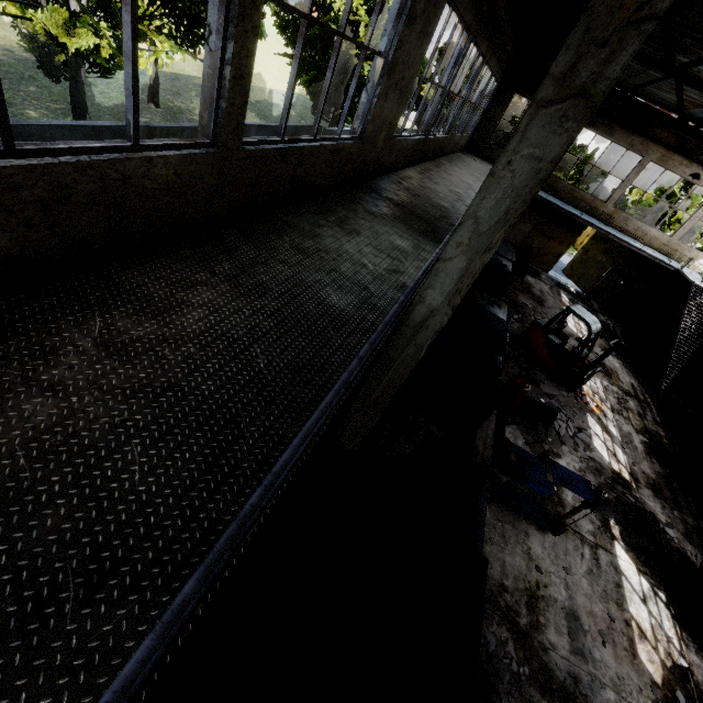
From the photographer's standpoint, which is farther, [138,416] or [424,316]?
[424,316]

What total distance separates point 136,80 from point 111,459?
9.04 ft

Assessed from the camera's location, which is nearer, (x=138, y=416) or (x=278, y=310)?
(x=138, y=416)

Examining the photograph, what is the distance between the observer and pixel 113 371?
2.47 m

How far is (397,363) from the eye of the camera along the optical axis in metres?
4.63

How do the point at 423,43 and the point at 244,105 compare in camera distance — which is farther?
the point at 423,43

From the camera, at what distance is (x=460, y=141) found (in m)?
18.5

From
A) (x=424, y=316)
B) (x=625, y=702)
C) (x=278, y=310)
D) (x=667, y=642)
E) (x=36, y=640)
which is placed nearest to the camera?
(x=36, y=640)

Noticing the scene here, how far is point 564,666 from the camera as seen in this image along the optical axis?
6.12 m

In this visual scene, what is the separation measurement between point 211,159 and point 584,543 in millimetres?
10573

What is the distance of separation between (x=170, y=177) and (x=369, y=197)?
5073mm

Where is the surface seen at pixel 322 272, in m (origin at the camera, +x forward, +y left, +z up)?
(4.53, 0.38, 1.01)

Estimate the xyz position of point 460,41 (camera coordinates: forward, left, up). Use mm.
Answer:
(9898, -3078, 8738)

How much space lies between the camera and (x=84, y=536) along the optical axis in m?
1.77

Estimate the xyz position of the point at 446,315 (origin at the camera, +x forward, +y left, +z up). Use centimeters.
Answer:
(406, -110, 41)

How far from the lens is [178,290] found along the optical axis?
331 centimetres

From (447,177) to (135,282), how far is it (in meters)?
12.5

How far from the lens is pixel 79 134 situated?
6.74m

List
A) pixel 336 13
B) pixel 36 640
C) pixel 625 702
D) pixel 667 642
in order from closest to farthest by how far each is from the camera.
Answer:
pixel 36 640 → pixel 625 702 → pixel 667 642 → pixel 336 13

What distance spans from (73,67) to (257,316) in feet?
45.5

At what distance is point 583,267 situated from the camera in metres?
24.1

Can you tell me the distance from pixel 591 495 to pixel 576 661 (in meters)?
2.86

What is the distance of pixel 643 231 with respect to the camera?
20.6 m
